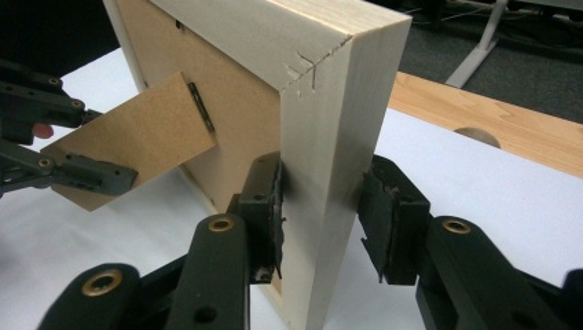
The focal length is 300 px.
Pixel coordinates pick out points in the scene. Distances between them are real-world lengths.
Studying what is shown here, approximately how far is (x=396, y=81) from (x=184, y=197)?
0.301 metres

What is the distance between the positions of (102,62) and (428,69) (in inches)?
53.15

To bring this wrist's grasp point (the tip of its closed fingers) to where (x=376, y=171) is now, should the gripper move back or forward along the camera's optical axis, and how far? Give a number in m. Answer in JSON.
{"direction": "back", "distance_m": 0.022}

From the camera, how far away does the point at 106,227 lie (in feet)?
0.898

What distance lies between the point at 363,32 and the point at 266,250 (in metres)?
0.054

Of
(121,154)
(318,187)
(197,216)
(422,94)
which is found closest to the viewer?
(318,187)

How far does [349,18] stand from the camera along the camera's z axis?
66 mm

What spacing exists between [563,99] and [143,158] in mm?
1532

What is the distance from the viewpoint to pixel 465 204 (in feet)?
0.818

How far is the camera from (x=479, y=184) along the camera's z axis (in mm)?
260

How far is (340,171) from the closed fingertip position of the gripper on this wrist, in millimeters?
31

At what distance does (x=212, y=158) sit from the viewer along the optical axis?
21.2cm

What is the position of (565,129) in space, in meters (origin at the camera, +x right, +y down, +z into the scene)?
(0.290, -0.037, 0.313)

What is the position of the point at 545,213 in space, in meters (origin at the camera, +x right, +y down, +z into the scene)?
(0.203, 0.039, 0.236)

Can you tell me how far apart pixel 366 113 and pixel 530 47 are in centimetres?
181.3

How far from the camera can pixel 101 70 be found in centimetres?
46.1

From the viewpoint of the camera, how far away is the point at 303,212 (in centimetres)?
9.7

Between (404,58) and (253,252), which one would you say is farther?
(404,58)

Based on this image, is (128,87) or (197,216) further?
(128,87)

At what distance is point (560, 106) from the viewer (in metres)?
1.138

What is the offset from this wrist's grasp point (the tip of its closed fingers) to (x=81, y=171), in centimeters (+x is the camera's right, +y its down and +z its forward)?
(-13.2, -0.3, 6.3)

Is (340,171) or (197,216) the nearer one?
(340,171)

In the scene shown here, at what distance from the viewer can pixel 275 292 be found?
200 millimetres

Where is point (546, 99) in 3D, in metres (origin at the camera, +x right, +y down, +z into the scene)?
(1.009, -0.256, 1.171)

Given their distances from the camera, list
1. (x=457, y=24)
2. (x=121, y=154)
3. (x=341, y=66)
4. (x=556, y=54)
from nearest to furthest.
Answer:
(x=341, y=66), (x=121, y=154), (x=556, y=54), (x=457, y=24)

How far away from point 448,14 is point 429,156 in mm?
1717

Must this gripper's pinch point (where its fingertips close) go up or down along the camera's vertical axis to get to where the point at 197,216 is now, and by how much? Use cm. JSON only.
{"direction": "down", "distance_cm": 4.1}
